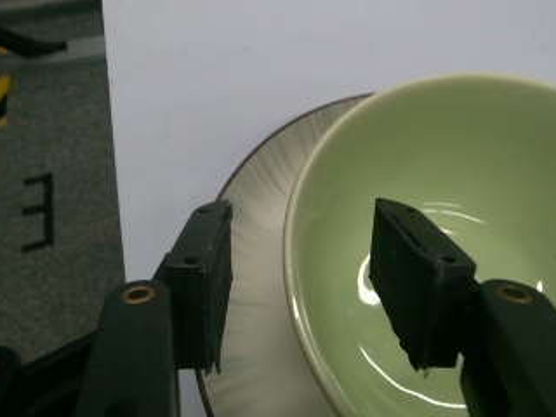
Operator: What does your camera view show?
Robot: It shows my two dark gripper fingers over a pale green bowl and a light-coloured plate with a dark rim, on a white surface beside a grey floor.
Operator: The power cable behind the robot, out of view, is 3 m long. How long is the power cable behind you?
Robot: 3 m
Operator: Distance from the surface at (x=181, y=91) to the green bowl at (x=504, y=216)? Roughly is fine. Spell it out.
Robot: One hundred seventy millimetres
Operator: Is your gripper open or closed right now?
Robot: My gripper is open.
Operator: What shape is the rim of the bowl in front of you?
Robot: The rim is round.
